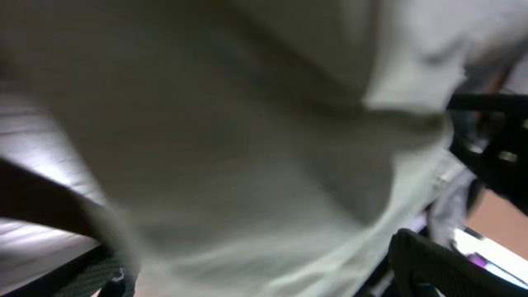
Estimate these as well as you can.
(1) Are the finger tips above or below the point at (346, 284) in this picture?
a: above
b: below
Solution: a
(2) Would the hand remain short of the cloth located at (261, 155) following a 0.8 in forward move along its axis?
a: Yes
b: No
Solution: a
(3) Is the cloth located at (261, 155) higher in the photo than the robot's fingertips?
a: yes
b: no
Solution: a
